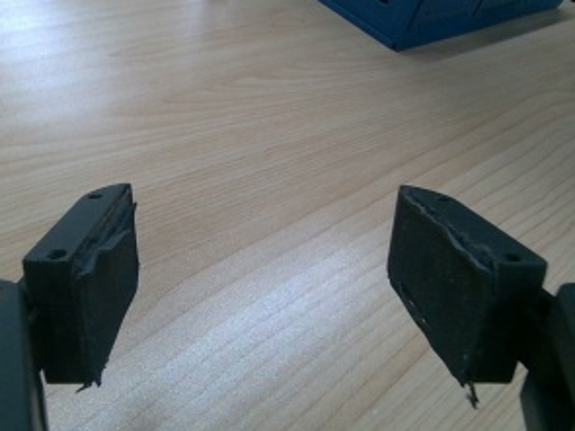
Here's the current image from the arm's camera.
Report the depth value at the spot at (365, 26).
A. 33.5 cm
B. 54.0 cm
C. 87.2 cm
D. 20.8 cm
A.
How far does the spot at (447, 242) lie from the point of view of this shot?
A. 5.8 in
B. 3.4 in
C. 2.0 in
B.
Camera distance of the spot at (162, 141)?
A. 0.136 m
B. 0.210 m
B.
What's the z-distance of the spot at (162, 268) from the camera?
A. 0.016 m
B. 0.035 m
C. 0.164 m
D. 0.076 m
C.
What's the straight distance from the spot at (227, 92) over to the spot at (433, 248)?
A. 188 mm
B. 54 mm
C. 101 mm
A.
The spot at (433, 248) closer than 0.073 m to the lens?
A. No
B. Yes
A.
